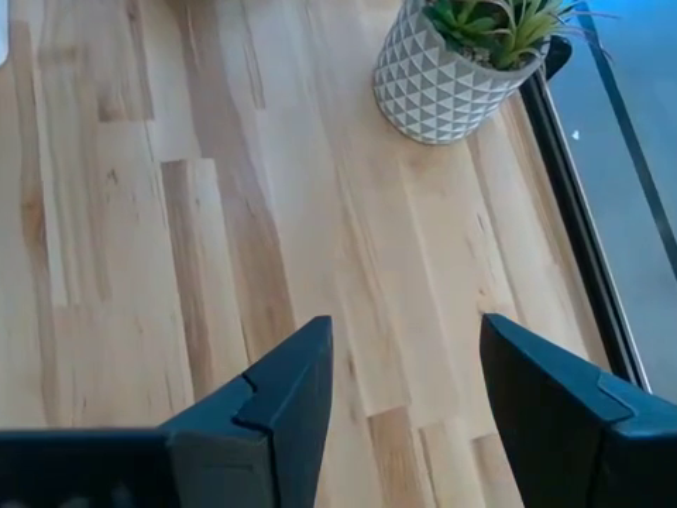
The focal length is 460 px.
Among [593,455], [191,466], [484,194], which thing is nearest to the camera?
[191,466]

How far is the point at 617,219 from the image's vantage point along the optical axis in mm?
1728

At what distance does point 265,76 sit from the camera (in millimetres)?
453

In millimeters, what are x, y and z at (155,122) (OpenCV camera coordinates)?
(-159, -116, 411)

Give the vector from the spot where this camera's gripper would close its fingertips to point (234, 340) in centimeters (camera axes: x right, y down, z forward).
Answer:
(-10.1, 5.2, 27.0)

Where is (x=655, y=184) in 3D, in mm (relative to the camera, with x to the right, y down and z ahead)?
(1339, -296, 1841)

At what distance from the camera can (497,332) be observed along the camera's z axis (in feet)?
0.305

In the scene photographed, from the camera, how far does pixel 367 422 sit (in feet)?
1.275

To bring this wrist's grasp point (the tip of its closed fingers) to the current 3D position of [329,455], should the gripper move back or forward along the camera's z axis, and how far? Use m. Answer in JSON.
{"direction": "forward", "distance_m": 0.265}

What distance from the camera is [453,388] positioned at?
417mm

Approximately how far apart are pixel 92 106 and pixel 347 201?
9.20 inches

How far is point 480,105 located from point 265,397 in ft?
1.310

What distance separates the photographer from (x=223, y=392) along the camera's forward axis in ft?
0.228

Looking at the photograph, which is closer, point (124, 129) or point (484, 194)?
point (124, 129)

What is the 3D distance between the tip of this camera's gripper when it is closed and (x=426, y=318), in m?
0.330

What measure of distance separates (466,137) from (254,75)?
0.232 m

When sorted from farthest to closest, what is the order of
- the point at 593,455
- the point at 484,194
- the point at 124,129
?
the point at 484,194 > the point at 124,129 > the point at 593,455

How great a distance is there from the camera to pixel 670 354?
162.1 centimetres

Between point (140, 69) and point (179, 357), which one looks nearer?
point (179, 357)

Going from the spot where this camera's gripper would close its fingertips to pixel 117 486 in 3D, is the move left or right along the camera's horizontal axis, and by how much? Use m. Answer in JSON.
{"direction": "left", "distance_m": 0.035}

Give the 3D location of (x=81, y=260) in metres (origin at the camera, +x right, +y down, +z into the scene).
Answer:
(-0.198, 0.005, 0.365)

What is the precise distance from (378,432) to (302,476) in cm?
33.5

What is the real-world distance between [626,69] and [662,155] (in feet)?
1.407

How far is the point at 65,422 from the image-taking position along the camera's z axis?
0.333 meters

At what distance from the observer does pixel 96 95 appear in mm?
404

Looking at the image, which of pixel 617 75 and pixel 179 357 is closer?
pixel 179 357

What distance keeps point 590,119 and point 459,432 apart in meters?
1.855
